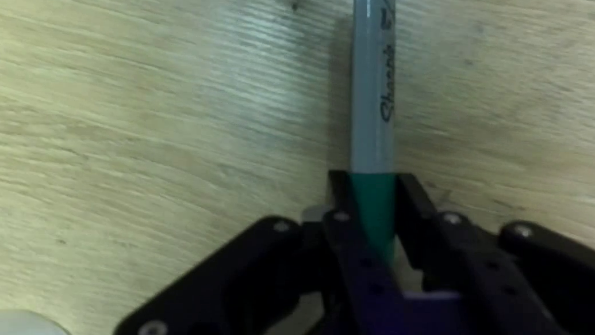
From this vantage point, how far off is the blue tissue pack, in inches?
This image doesn't seem to have a blue tissue pack in it.
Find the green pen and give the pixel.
(373, 106)
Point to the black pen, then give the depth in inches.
This photo doesn't show any black pen.
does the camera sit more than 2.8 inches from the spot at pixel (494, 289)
Yes.
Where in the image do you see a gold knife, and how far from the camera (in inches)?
No gold knife in view, so I can't say.
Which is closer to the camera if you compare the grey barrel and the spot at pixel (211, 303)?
Of the grey barrel and the spot at pixel (211, 303), the shallower in depth is the spot at pixel (211, 303).
